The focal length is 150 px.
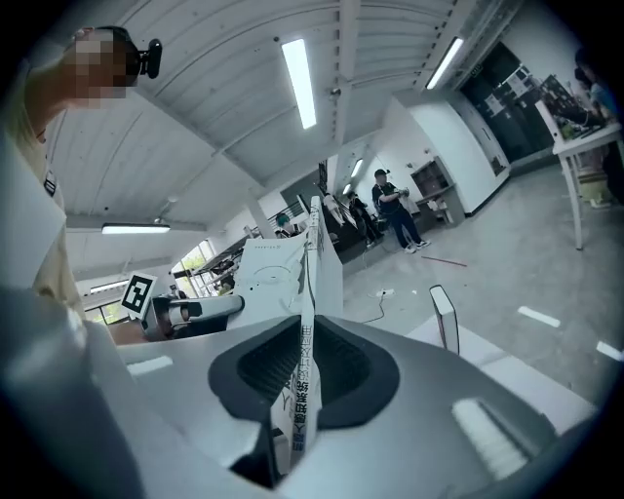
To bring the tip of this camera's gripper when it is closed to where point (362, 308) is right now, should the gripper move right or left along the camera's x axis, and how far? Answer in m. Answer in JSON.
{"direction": "right", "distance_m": 0.715}

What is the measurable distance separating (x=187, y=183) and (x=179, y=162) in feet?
1.70

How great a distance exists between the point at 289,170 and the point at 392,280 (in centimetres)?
308.2

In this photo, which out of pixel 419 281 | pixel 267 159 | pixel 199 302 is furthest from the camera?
pixel 267 159

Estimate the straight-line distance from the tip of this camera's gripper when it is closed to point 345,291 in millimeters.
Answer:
2647

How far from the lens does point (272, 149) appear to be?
95.70 inches

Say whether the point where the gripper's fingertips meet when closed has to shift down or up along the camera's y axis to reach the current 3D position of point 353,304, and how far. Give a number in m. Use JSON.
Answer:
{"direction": "down", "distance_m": 0.787}

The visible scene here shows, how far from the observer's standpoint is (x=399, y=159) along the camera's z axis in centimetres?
298.6

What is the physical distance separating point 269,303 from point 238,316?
0.163ft

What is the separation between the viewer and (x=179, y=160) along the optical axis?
4.895ft

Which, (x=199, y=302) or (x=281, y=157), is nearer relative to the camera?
(x=199, y=302)

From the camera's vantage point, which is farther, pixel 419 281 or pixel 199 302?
pixel 419 281

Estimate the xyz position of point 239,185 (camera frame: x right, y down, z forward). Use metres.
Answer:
(-1.471, -1.303, 2.926)

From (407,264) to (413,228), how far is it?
0.81 meters

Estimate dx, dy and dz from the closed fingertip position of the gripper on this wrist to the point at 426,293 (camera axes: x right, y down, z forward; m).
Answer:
(1.245, 0.447, 1.155)

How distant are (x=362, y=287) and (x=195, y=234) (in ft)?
14.21

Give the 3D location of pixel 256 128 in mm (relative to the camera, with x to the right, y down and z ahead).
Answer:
(-746, -1742, 1797)

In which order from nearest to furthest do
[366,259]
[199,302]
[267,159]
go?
[199,302], [267,159], [366,259]

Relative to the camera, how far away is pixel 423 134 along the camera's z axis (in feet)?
6.46

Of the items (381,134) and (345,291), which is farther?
(381,134)

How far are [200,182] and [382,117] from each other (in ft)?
13.41

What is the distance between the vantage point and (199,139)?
4.166 feet

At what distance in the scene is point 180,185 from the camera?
1.90 meters

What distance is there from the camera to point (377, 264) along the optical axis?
2.90 metres

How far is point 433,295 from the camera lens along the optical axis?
1.375ft

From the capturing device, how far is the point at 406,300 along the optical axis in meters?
1.39

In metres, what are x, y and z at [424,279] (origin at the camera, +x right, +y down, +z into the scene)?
(1.413, 0.404, 1.498)
